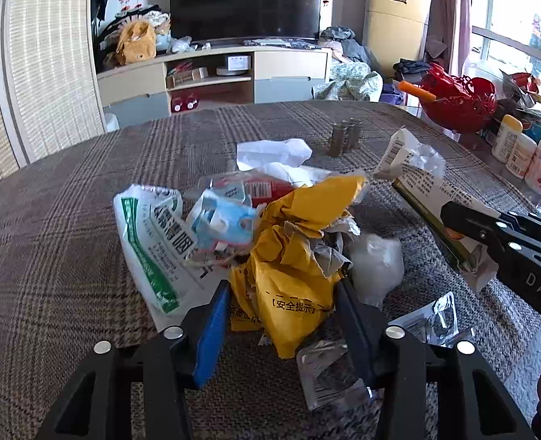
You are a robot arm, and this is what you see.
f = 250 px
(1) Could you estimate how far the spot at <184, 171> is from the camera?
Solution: About 25.9cm from the camera.
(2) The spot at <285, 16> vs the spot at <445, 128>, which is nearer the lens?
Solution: The spot at <445, 128>, by the look of it.
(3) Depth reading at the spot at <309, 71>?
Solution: Depth: 131.0cm.
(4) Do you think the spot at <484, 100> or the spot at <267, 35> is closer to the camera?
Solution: I'd say the spot at <484, 100>.
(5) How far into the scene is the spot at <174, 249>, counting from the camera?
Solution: It's 14.3cm away.
